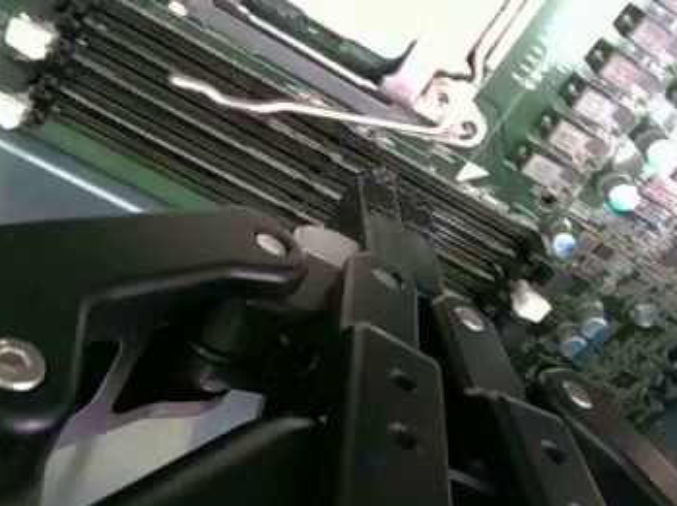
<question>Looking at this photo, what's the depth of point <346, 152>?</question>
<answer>8.2 inches</answer>
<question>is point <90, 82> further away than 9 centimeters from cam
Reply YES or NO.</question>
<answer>YES</answer>
